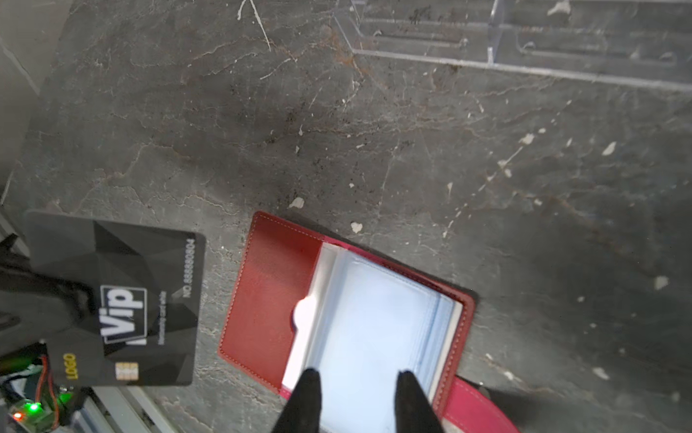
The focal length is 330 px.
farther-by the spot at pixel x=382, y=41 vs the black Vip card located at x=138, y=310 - 87 millimeters
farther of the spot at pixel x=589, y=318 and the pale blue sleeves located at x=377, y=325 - the pale blue sleeves located at x=377, y=325
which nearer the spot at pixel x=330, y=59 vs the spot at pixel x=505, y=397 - the spot at pixel x=505, y=397
